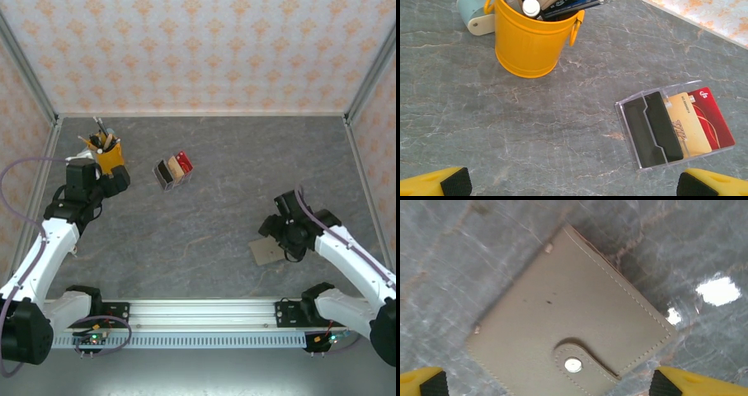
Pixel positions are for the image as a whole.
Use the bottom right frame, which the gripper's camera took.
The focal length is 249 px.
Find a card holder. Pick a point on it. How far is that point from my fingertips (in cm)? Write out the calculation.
Where the fingertips would meet: at (548, 377), depth ≈ 9.3 cm
Card holder: at (563, 331), depth ≈ 14.1 cm
Forward = object depth - fingertip depth = 14.1 - 9.3 = 4.8 cm
Right of the fingertips ≈ 0.9 cm
Down from the fingertips ≈ -0.8 cm
Straight-line distance = √(forward² + right² + down²) = √(4.8² + 0.9² + (-0.8)²) = 4.9 cm
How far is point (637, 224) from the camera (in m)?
0.131
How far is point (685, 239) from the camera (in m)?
0.127
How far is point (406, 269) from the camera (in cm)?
17.8
